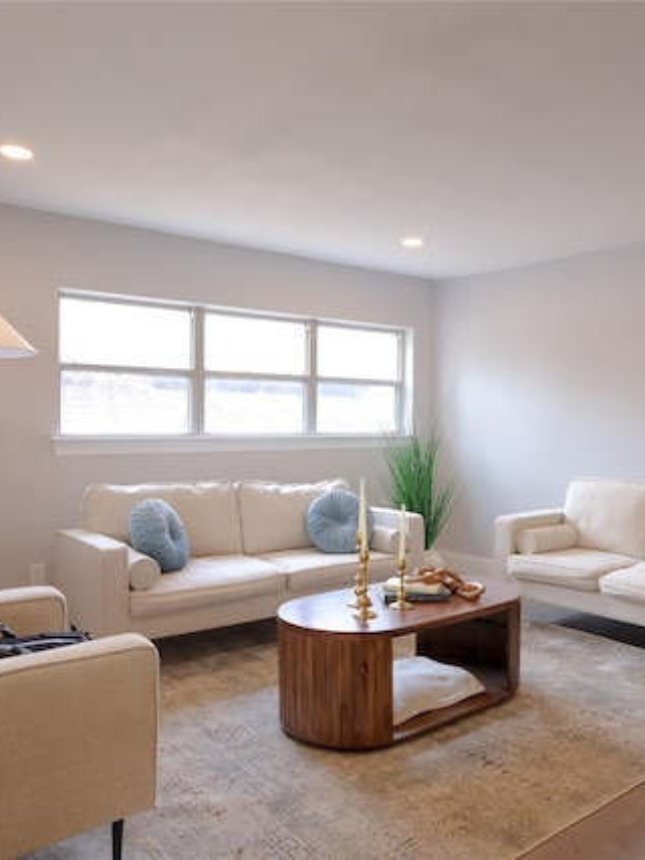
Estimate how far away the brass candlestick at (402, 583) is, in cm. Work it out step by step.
Endpoints: (405, 558), (395, 609)
Physical size ~ 23.1 cm
Size in pixels = sqrt((405 - 395)**2 + (609 - 558)**2) = 52 px
Focal length ~ 690 px
Distance from the camera = focal length * physical size / size in pixels = 690 * 23.1 / 52 = 306.5 cm
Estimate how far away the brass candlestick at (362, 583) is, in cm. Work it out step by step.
Endpoints: (359, 546), (367, 621)
Physical size ~ 31.9 cm
Size in pixels = sqrt((367 - 359)**2 + (621 - 546)**2) = 75 px
Distance from the camera = focal length * physical size / size in pixels = 690 * 31.9 / 75 = 293.5 cm
